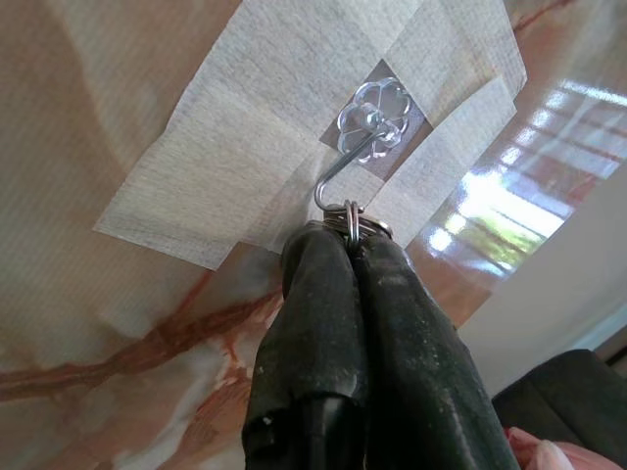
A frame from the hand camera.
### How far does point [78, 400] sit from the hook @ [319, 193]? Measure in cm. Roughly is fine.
Just about 9 centimeters.

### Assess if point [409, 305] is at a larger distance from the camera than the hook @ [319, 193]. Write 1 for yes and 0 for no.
0

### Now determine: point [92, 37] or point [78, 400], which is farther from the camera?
Point [78, 400] is the more distant one.

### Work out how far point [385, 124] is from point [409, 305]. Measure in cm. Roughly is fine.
That's roughly 6 centimeters.

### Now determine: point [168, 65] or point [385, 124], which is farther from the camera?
My answer is point [385, 124].

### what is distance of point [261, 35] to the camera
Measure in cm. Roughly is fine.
Roughly 8 centimeters from the viewpoint.

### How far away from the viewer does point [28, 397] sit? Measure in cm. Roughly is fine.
It's about 10 centimeters away.

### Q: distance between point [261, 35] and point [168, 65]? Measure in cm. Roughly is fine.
The distance is about 2 centimeters.

